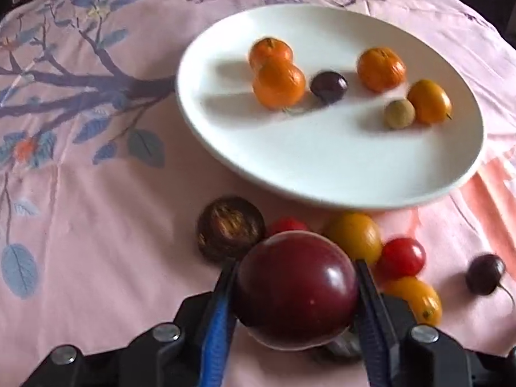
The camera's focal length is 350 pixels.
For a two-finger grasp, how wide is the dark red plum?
1.4 inches

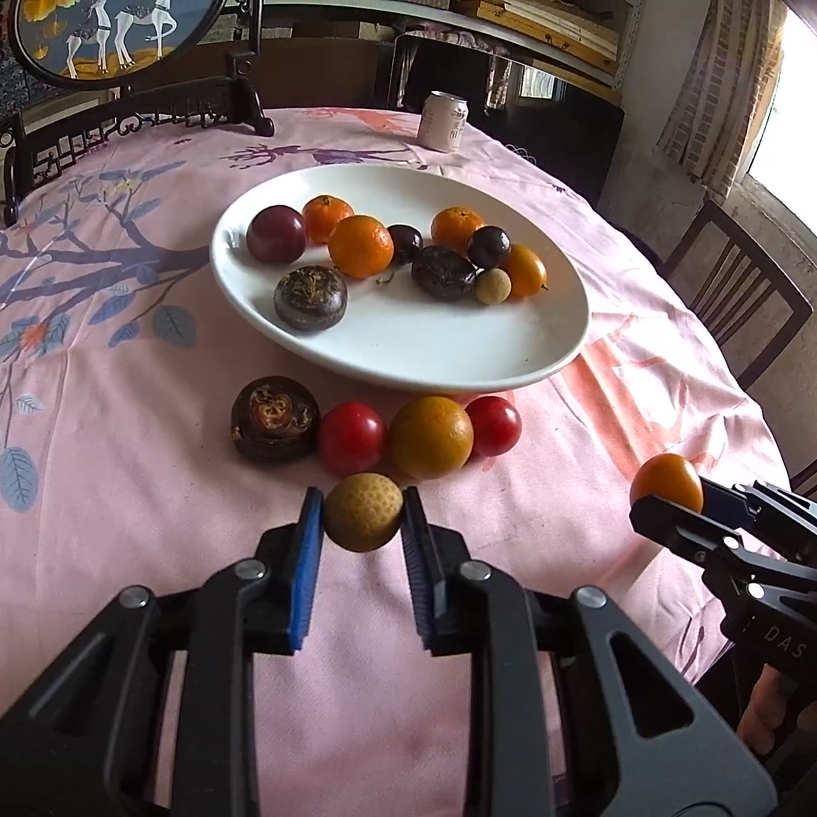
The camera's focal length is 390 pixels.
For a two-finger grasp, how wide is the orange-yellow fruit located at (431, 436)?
1.4 inches

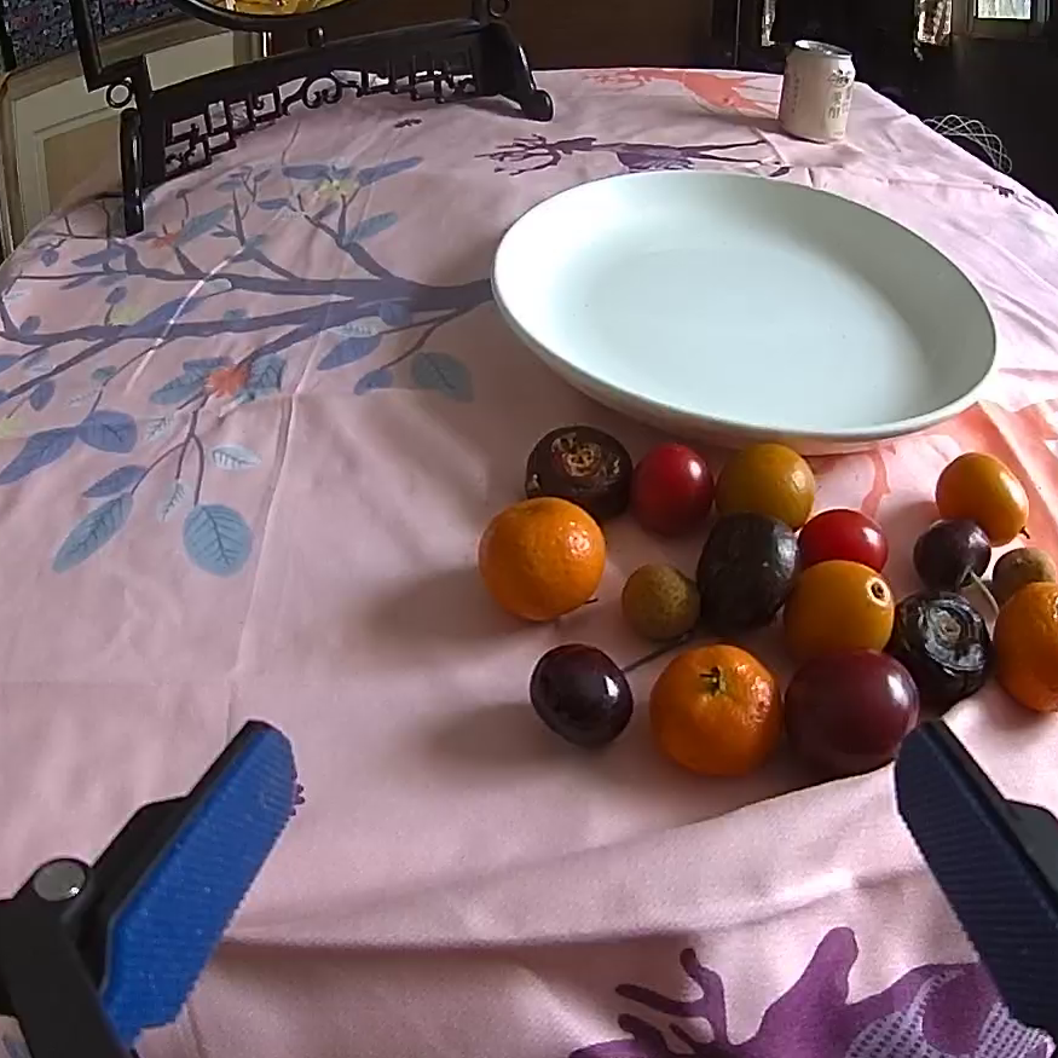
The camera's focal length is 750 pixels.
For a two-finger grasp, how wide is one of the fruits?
1.3 inches

